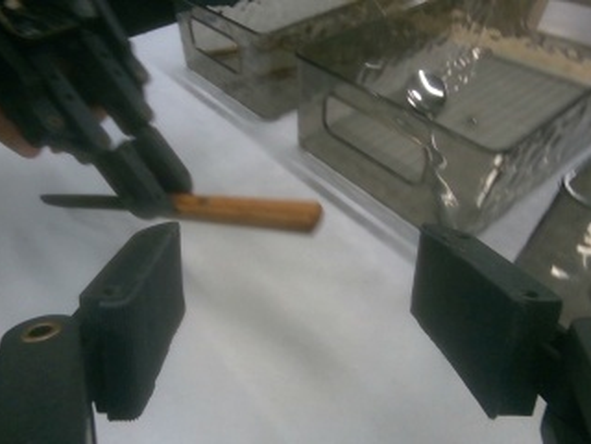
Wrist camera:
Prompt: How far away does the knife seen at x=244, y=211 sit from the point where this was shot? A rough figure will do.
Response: 19 centimeters

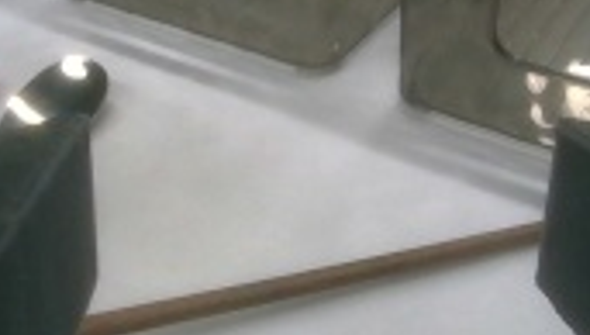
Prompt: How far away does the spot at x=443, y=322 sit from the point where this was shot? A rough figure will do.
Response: 20 centimeters

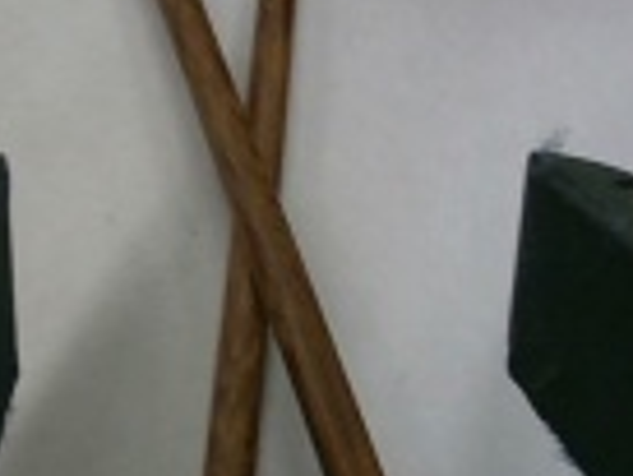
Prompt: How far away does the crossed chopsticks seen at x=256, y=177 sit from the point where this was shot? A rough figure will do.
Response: 15 centimeters

